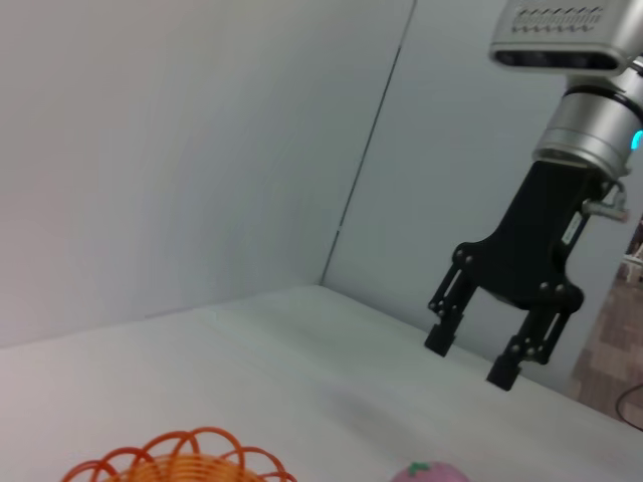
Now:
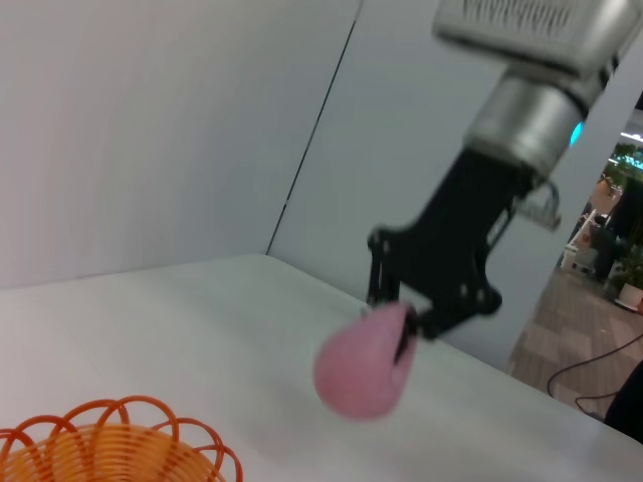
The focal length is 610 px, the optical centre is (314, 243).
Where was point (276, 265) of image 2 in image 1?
[331, 293]
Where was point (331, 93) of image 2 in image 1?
[378, 124]
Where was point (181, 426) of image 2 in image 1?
[246, 454]
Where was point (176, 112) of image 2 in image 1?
[232, 154]
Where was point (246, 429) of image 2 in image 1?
[308, 457]
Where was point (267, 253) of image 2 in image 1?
[321, 283]
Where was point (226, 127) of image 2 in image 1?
[279, 163]
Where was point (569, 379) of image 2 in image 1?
[638, 398]
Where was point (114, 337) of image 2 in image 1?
[181, 370]
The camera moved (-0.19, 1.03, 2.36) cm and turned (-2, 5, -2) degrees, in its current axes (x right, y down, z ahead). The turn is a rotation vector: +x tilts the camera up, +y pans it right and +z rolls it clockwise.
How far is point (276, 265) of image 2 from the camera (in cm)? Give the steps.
Same point in image 1: (331, 293)
Lens distortion: small
With the camera's turn undone = (331, 293) rotated by (2, -5, 2) degrees = (276, 271)
Disparity in y = 271 - 265 = 6 px, too small to triangulate
Depth by eye ≈ 89.6 cm
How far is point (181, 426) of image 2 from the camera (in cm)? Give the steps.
Same point in image 1: (246, 454)
Lens distortion: small
With the camera's turn undone = (246, 454) rotated by (2, -5, 2) degrees = (186, 430)
Disparity in x = 186 - 181 = 5 px, too small to triangulate
Depth by eye ≈ 42.1 cm
